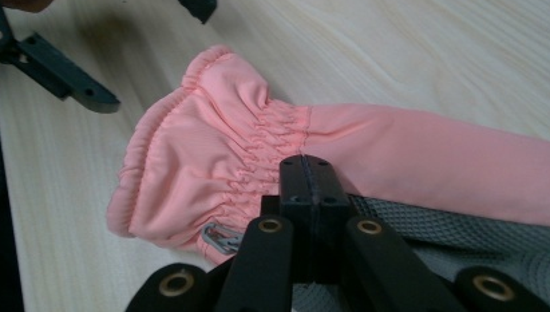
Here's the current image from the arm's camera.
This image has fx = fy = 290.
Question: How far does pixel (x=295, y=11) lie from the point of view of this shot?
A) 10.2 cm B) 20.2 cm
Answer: B)

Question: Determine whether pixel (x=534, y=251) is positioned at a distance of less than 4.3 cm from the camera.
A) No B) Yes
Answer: A)

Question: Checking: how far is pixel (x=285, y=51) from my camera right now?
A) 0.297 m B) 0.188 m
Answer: B)

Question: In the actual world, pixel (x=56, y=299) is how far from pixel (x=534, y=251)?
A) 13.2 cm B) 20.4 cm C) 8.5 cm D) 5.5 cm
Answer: B)

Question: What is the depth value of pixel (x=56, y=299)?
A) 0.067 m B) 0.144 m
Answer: B)

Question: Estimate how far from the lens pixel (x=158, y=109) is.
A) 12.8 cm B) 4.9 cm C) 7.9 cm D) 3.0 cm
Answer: A)

